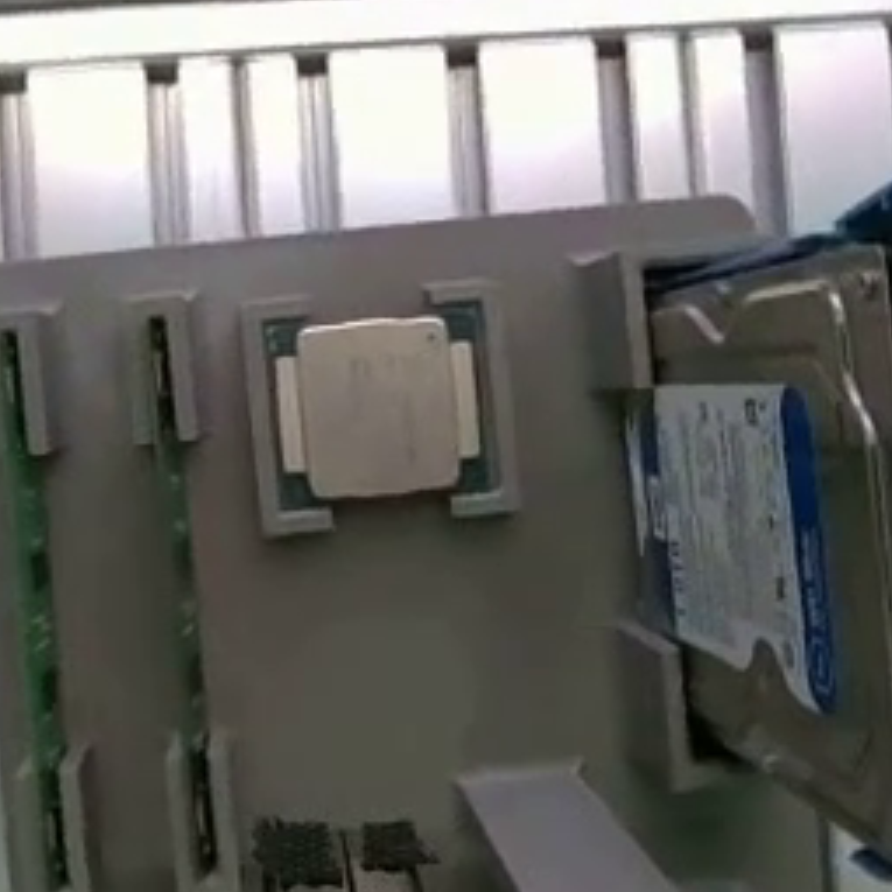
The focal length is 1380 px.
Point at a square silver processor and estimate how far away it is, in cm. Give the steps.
Pixel: (383, 435)
Endpoints: (361, 324), (380, 494)
Apparent size = √((380 - 361)² + (494 - 324)²) = 171 px
Actual size ≈ 4.2 cm
Depth = focal length · actual size / apparent size = 1380 · 4.2 / 171 = 33.9 cm
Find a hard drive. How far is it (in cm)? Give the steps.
Pixel: (841, 435)
Endpoints: (835, 234), (869, 852)
Apparent size = √((869 - 835)² + (852 - 234)²) = 619 px
Actual size ≈ 10.4 cm
Depth = focal length · actual size / apparent size = 1380 · 10.4 / 619 = 23.2 cm
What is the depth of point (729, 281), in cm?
27.4
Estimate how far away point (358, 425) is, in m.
0.341
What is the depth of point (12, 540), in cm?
35.3
